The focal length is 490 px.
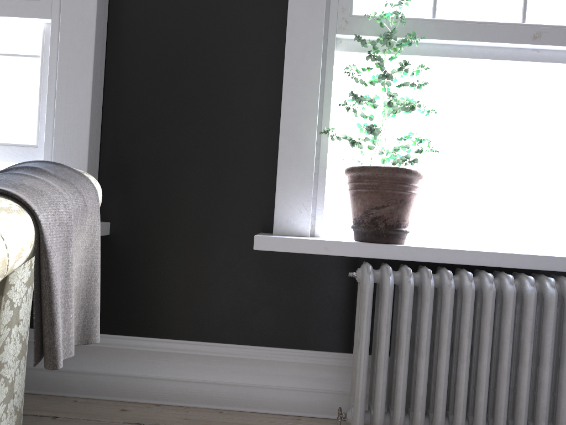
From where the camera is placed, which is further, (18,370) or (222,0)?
(222,0)

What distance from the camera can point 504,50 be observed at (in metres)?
2.40

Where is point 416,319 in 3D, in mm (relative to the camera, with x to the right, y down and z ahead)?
(606, 438, 2224)

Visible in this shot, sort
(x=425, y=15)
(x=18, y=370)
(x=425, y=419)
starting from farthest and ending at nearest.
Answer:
(x=425, y=15)
(x=425, y=419)
(x=18, y=370)

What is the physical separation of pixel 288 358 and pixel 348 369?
31 cm

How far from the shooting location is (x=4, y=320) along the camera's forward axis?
4.74 ft

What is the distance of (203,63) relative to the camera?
2515 mm

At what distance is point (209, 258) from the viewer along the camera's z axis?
8.30 ft

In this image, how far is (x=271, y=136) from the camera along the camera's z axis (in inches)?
98.7

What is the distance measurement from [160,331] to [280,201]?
93 centimetres

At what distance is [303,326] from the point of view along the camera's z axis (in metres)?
2.52

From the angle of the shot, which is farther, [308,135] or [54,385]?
[54,385]

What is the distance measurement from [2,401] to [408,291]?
5.05 feet

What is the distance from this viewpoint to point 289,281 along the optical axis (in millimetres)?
2514

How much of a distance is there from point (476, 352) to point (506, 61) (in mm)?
1407

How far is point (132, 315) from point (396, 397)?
53.8 inches

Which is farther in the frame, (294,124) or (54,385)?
(54,385)

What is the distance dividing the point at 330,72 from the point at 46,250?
5.37 ft

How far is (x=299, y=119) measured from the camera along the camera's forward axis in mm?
2360

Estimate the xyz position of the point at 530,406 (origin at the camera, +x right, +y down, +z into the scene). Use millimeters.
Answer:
(1114, 826, 2202)

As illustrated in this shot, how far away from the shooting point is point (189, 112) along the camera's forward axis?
8.27 feet

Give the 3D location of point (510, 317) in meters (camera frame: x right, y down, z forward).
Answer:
(0.97, 0.41, 2.09)

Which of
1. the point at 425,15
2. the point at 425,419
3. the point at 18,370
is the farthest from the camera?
the point at 425,15
